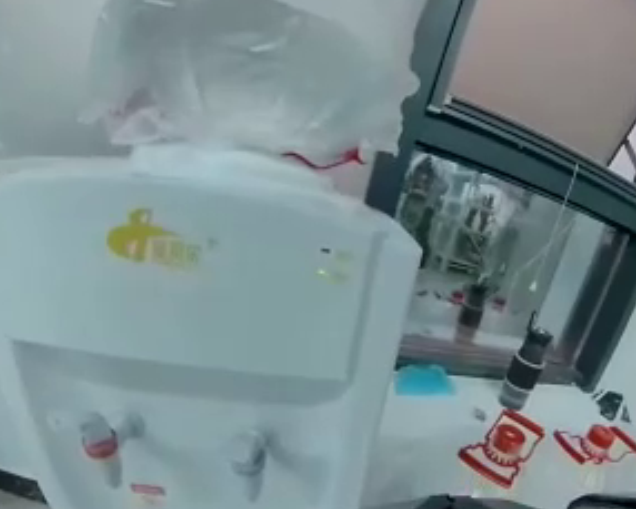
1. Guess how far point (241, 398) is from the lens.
about 25.1 cm
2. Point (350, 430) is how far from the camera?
about 22.8 cm
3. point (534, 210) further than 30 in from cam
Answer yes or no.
yes
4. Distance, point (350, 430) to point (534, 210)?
about 97.9 cm
